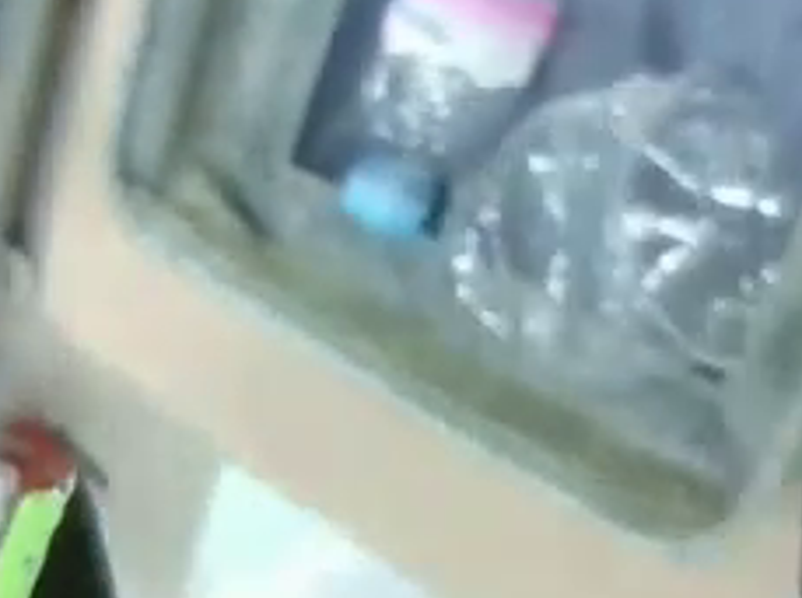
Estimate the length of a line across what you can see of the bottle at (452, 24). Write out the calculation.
Physical span ≈ 5.8 cm
Endpoints: (394, 0), (539, 62)
Span in pixels = √((539 − 394)² + (62 − 0)²) = 158 px
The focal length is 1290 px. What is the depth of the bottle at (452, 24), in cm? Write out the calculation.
Depth = focal length × physical span ÷ span in pixels = 1290 × 5.8 ÷ 158 = 47.4 cm
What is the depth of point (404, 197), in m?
0.500
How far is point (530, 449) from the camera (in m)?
0.418
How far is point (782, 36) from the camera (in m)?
0.421
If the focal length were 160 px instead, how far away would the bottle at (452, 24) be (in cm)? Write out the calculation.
Depth = focal length × physical span ÷ span in pixels = 160 × 5.8 ÷ 158 = 5.9 cm
